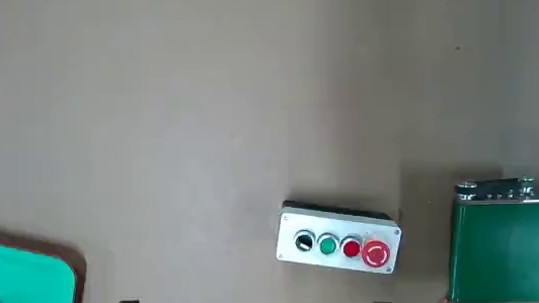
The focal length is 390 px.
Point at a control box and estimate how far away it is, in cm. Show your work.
Pixel: (317, 235)
Endpoints: (279, 230), (398, 245)
Apparent span = sqrt((398 - 279)^2 + (245 - 230)^2) = 120 px
Actual span ≈ 17.0 cm
Depth = focal length * actual span / apparent span = 390 * 17.0 / 120 = 55.2 cm
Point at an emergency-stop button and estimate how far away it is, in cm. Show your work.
Pixel: (376, 251)
Endpoints: (362, 253), (389, 253)
Apparent span = 389 - 362 = 27 px
Actual span ≈ 3.8 cm
Depth = focal length * actual span / apparent span = 390 * 3.8 / 27 = 54.9 cm
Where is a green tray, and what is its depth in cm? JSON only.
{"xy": [33, 284], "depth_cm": 63.4}
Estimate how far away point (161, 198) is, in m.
0.61
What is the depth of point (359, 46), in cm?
56.3
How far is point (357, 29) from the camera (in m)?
0.56
